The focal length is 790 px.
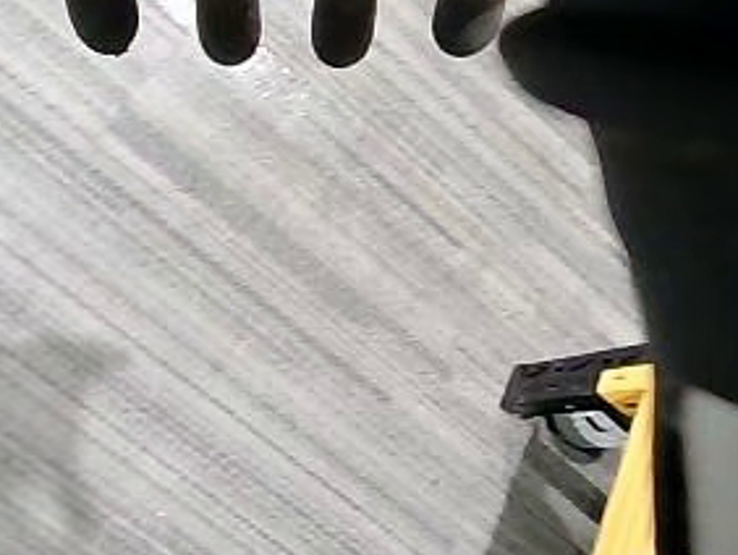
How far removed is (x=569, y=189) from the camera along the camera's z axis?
0.919 meters

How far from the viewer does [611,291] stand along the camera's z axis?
91.6cm

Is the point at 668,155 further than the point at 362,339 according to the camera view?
No

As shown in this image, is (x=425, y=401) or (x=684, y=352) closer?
(x=684, y=352)

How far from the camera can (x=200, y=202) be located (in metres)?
0.659

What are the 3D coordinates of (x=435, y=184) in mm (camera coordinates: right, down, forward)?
(67, -95, 807)

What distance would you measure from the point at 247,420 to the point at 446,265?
0.848 ft

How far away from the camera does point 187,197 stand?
2.144ft

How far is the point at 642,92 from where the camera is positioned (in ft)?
0.193

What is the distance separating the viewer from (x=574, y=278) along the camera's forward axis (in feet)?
2.909

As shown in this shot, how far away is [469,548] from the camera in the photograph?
73.5 centimetres

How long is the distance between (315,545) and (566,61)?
638 mm

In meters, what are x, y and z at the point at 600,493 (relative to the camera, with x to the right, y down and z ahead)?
(0.218, 0.202, 0.822)

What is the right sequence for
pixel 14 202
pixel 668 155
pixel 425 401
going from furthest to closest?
pixel 425 401
pixel 14 202
pixel 668 155

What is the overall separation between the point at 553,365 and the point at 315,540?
27.9 cm

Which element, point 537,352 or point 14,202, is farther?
point 537,352

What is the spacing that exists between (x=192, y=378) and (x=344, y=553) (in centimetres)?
18.8

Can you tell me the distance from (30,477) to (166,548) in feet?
0.368

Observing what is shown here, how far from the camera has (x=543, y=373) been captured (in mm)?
782

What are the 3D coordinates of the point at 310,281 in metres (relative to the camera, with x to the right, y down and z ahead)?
(-0.052, 0.002, 0.699)

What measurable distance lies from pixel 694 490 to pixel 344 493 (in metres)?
0.622

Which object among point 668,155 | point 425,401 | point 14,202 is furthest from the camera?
point 425,401

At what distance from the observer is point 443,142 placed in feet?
2.707
